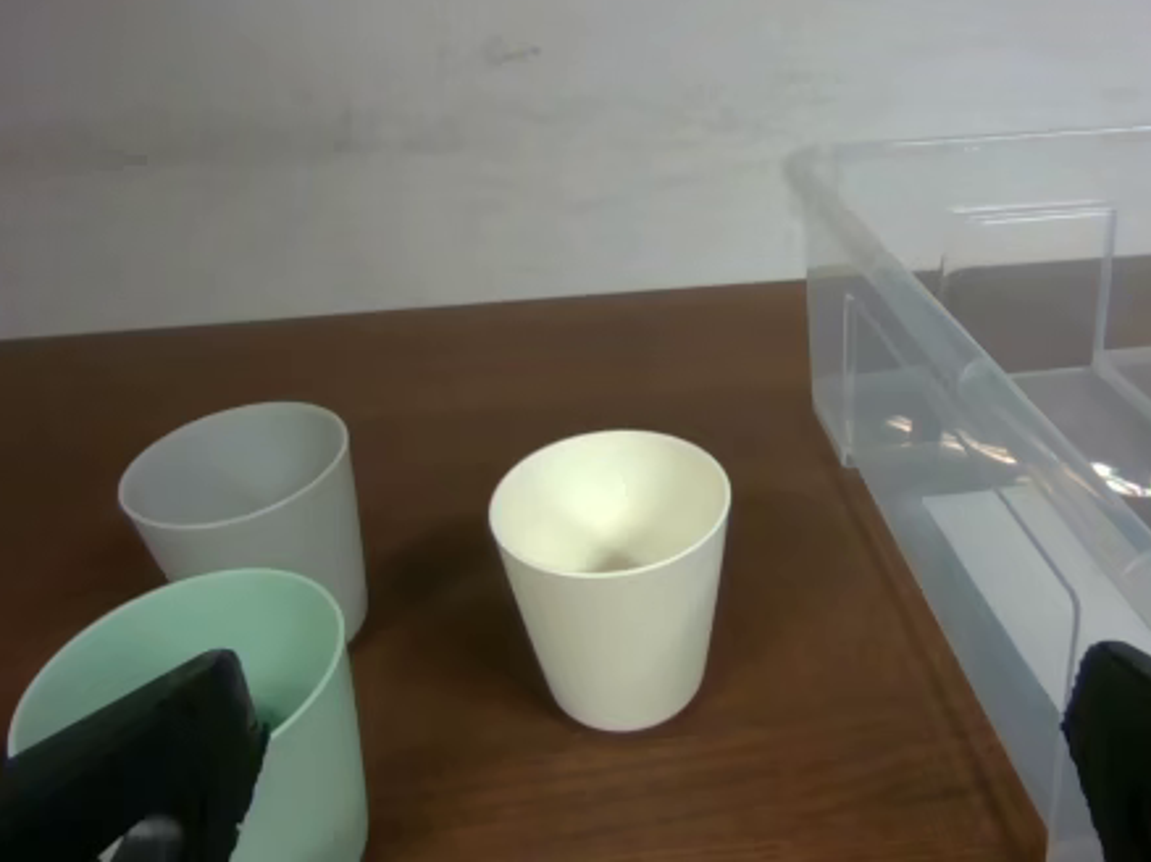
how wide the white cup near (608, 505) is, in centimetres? 6.4 centimetres
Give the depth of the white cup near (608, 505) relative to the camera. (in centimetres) 31.5 centimetres
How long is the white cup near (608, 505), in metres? 0.102 metres
